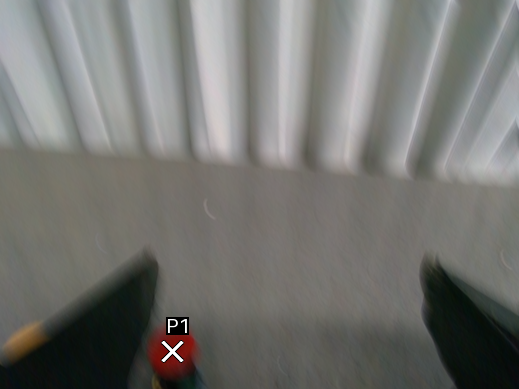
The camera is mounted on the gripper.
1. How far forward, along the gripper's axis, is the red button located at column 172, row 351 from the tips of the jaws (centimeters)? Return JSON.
{"answer_cm": 8.6}
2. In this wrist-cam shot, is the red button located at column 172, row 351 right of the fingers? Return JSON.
{"answer": false}
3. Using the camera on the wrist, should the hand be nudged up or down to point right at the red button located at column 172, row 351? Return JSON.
{"answer": "down"}
